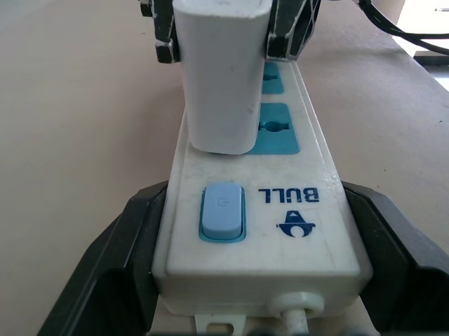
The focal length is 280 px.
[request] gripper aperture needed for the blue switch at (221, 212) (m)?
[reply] 0.012 m, roughly.
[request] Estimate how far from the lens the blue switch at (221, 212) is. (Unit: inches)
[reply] 3.1 in.
